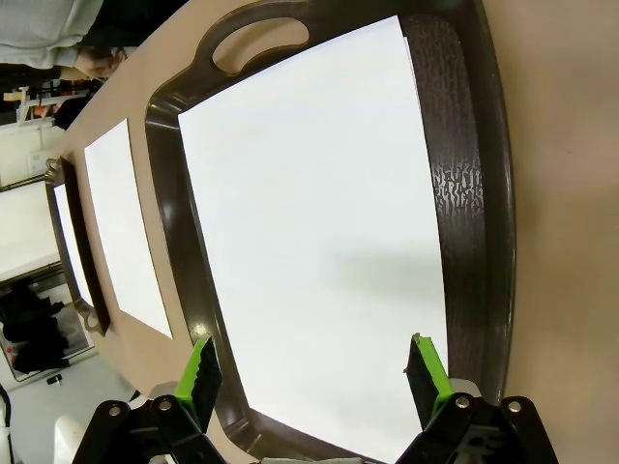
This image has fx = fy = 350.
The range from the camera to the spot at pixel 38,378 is 3.26m.
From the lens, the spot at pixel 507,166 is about 0.12m away.
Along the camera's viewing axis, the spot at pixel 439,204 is 0.17m out.
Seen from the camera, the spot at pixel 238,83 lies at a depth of 0.23m.
